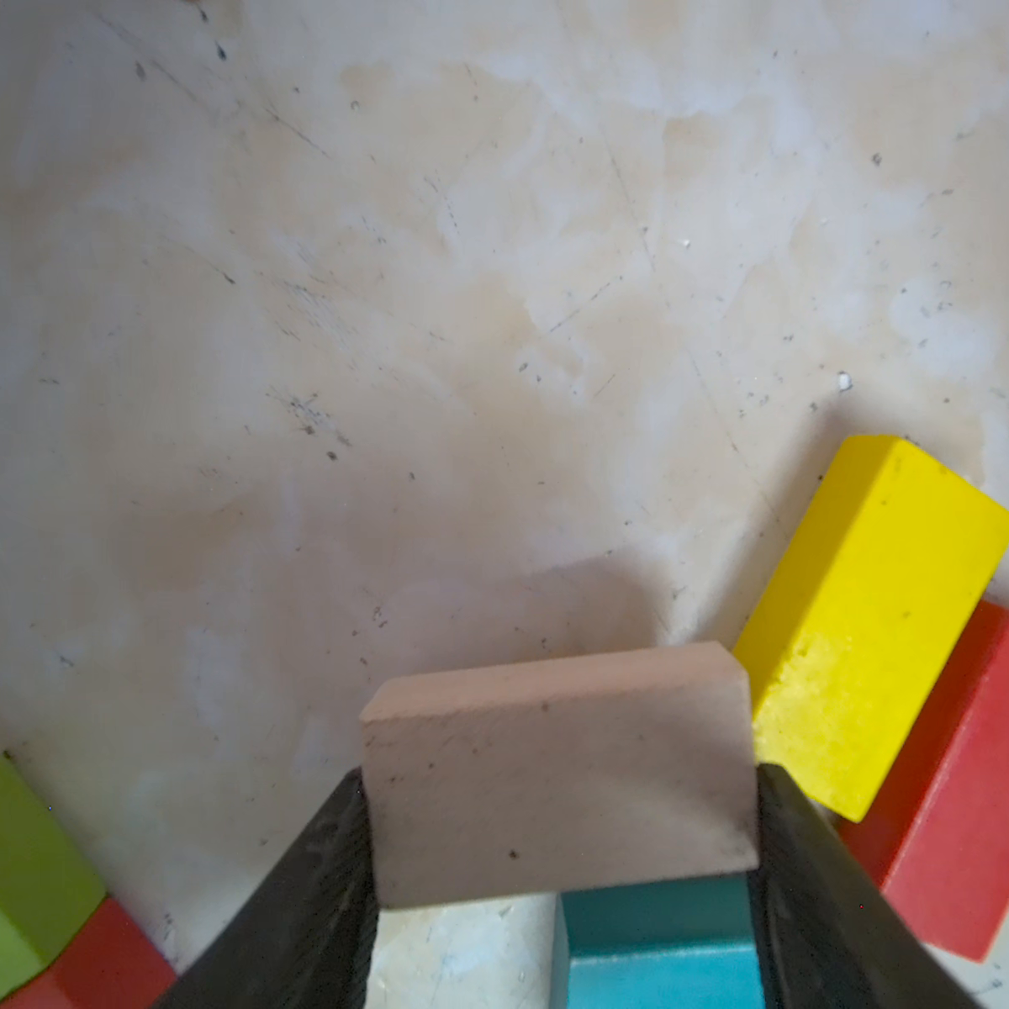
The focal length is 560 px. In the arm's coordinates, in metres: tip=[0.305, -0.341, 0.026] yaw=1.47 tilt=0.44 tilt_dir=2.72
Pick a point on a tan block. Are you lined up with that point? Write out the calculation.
Tan block: at (560, 742)
Going straight down, the gripper lands at: (554, 803)
Gap right in the image: about -0.001 m
Gap up in the image: about 0.016 m
Image right, in the arm's axes = (cos(yaw), sin(yaw)) = (cos(1.47), sin(1.47)) = (0.101, 0.995)
Image up, in the arm's axes = (-sin(yaw), cos(yaw)) = (-0.995, 0.101)
Move = gap right * image right + gap up * image up = -0.001 * (0.101, 0.995) + 0.016 * (-0.995, 0.101) = (-0.016, 0.001) m
Target = tip + move = (0.305, -0.341) + (-0.016, 0.001) = (0.289, -0.340) m
Distance to move = sqrt((-0.016)^2 + 0.001^2) = 0.016 m
Lined up (within 0.02 m)? 0.016 < 0.02, so yes
